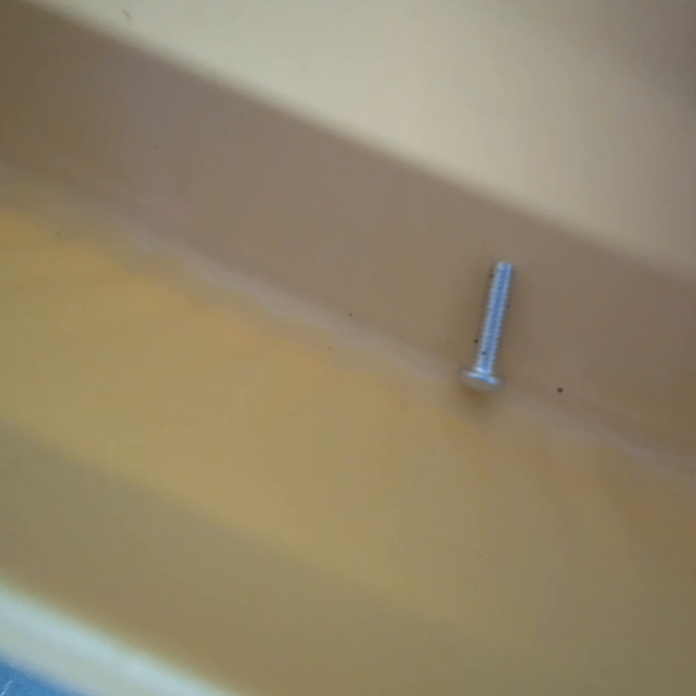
- tcp to the screw at (477, 376) along the approach axis, how far
Reply in plain English.
- Still 0.9 cm.
- distance left right from fingers to the screw at (477, 376)? Reply in plain English.
- Estimate: 1.3 cm to the right.
- Please report the up or down distance, in the wrist camera image, between the gripper's pointing line and the screw at (477, 376). Reply in plain English.
- Looks like 4.7 cm up.
